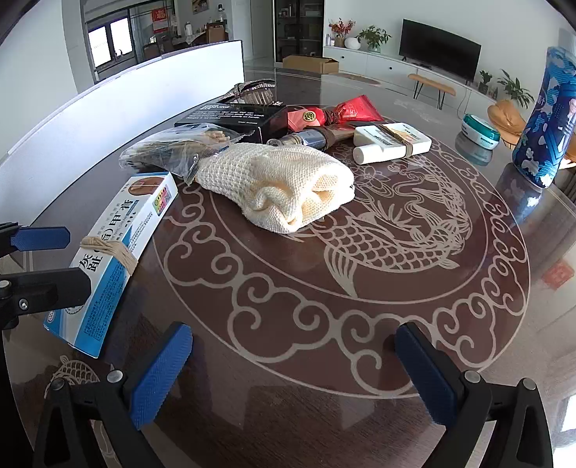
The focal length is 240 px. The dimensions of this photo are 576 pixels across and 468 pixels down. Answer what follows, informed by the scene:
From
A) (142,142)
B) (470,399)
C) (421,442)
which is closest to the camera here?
(470,399)

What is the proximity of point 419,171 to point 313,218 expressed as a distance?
14.0cm

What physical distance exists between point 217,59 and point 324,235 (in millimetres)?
367

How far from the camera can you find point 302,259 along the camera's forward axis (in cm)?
14.1

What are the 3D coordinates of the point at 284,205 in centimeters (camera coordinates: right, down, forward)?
(-0.2, -1.5, 12.7)

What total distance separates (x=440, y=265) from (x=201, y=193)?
184 mm

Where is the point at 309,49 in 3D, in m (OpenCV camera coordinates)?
(0.270, -2.489, 2.528)

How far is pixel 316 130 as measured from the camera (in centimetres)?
20.3

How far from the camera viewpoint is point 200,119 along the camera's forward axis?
20.8 cm

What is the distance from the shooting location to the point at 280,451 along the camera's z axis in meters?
0.073

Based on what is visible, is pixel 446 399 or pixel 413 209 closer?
pixel 446 399

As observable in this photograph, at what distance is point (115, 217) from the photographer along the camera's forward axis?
137 mm

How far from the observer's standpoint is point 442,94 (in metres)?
1.743

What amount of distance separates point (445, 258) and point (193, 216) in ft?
0.593

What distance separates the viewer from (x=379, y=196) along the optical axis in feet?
0.583

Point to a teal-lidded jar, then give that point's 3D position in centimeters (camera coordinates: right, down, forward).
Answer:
[479, 129], at (29.5, -17.3, 26.0)

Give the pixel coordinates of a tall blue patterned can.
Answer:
(550, 116)

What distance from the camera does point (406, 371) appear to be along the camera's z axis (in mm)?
94

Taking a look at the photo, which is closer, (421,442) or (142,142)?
(421,442)
